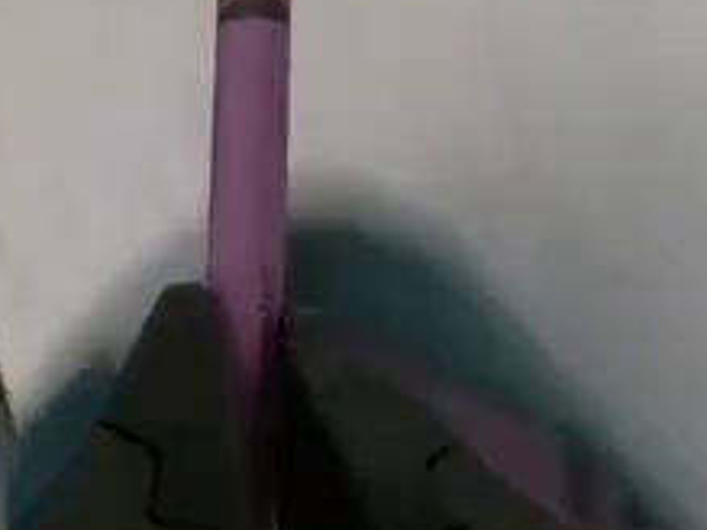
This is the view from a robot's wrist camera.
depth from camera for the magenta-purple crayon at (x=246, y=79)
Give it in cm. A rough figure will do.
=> 10 centimeters
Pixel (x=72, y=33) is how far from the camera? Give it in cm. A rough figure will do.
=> 25 centimeters
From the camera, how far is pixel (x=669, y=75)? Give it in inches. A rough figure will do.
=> 9 inches
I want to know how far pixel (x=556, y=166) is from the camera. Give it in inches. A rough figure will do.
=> 9 inches
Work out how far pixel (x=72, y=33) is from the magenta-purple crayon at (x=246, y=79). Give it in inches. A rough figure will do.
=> 6 inches
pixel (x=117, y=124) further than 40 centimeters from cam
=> no
